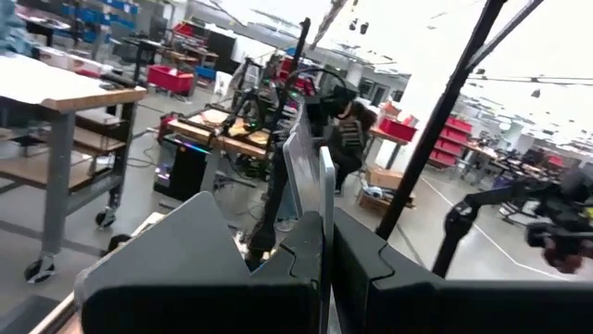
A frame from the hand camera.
How far is the surface at (167,160) from me, looking through this camera? Use meters. Round it. Answer: 2.7m
How far is the surface at (256,227) from me, looking through this camera? Use meters. Round it. Answer: 1.0m
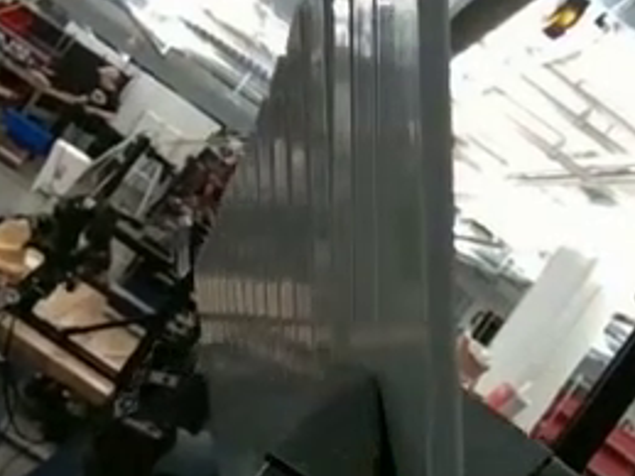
How far is the surface at (109,349) from me, looking through this camera? Use meters. Round it. Answer: 2.5m
How far is the surface at (371,249) from me, looking through this camera? Use meters. Round it. Answer: 0.1m
